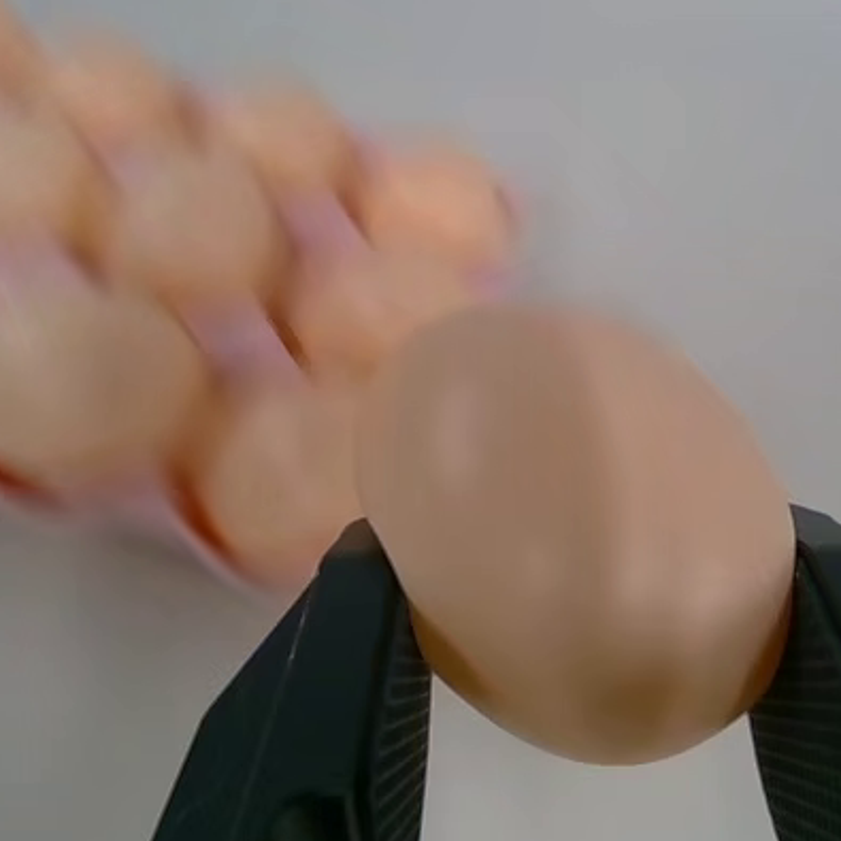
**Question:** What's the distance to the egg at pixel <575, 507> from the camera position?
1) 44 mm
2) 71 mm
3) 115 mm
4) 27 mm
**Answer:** 2)

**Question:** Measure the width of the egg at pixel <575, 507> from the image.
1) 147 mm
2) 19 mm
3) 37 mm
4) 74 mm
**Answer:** 3)

